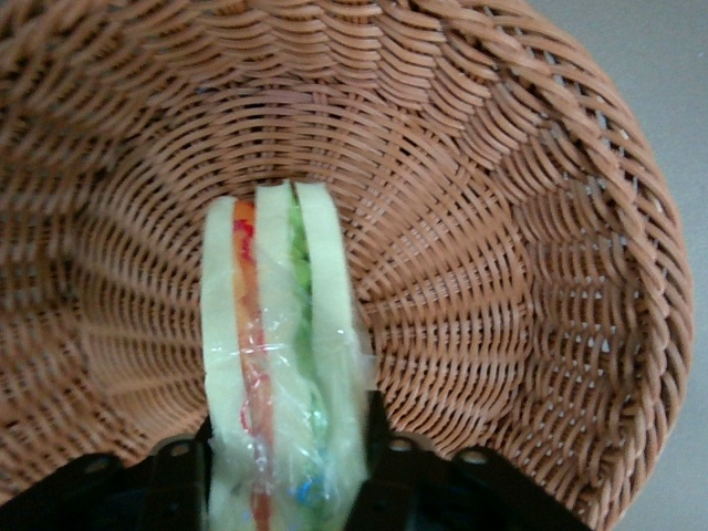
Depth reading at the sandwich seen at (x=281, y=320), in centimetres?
~13.2 cm
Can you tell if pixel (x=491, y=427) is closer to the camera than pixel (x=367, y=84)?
no
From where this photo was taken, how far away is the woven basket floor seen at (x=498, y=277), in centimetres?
~18.4 cm
